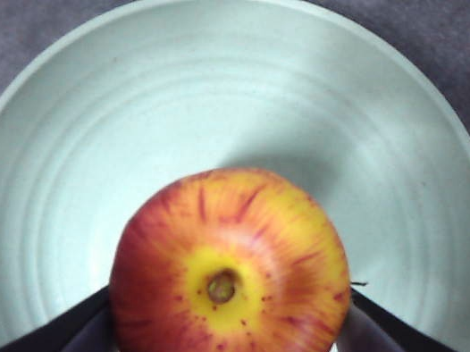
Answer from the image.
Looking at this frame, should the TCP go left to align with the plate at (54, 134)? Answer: yes
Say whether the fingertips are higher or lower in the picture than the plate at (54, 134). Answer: lower
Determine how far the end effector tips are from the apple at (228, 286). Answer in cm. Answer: 3.4 cm
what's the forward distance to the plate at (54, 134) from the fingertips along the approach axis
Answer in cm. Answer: 4.1 cm
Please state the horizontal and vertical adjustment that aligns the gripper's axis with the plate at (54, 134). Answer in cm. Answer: 6.8 cm to the left, 4.4 cm up
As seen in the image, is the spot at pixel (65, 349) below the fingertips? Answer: yes
